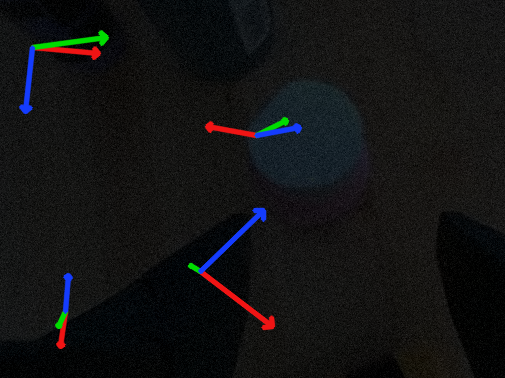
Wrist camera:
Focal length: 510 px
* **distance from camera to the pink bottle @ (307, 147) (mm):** 114
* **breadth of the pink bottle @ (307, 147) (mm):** 27
